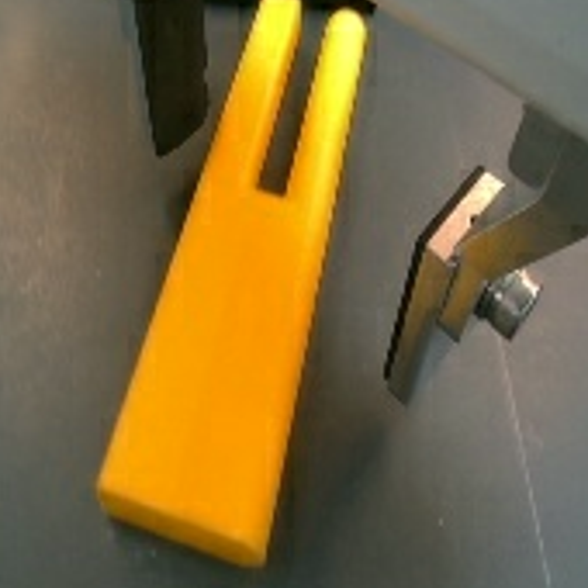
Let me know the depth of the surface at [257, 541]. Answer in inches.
4.6 inches

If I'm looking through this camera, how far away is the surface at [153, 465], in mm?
118 millimeters

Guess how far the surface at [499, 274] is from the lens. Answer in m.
0.096 meters

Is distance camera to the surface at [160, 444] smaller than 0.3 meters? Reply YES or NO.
YES

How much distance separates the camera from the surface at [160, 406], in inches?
4.9 inches

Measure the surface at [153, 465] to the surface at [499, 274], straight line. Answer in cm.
7.7 centimeters

